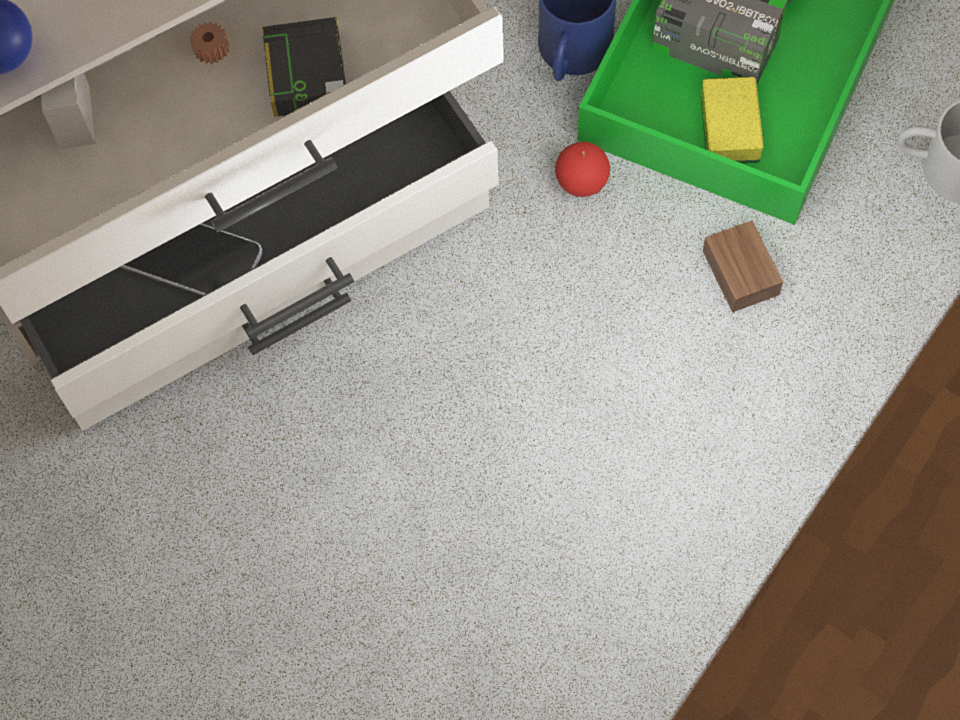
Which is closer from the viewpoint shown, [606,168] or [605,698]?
[605,698]

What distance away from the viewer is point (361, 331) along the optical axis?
2017mm

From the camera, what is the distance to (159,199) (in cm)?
159.1

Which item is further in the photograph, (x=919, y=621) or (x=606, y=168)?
(x=919, y=621)

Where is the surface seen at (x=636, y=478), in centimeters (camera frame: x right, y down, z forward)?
(16.2, 12.3, 194.3)

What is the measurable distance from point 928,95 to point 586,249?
432 mm

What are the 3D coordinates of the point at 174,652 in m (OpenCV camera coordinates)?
(-0.308, 0.295, 1.885)

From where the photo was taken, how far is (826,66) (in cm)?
212.6

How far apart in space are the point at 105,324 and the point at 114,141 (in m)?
0.280

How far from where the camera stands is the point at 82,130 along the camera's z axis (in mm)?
1670

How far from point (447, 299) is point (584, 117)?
250 mm

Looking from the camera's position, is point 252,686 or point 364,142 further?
point 364,142

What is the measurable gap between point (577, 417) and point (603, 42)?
1.423 feet

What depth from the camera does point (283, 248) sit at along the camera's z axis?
1.946 meters

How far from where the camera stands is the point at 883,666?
2791 mm

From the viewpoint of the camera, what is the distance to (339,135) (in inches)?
65.65

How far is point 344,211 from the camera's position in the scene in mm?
1961
